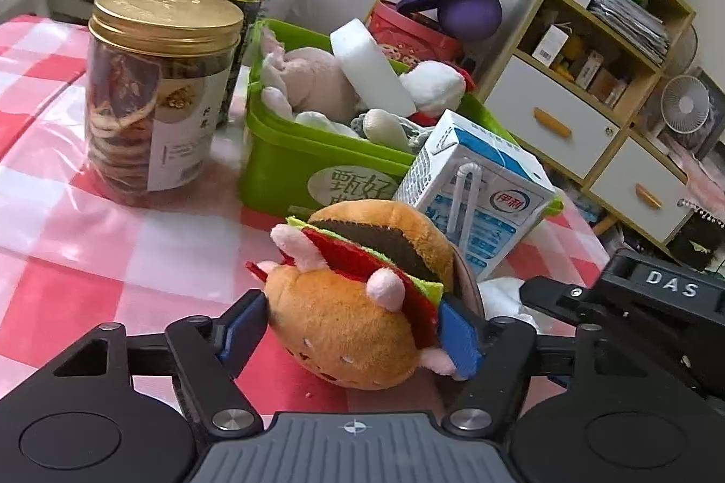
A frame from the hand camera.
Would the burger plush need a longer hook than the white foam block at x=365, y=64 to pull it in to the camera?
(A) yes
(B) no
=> B
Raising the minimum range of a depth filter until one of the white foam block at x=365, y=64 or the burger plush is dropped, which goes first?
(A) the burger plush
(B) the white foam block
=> A
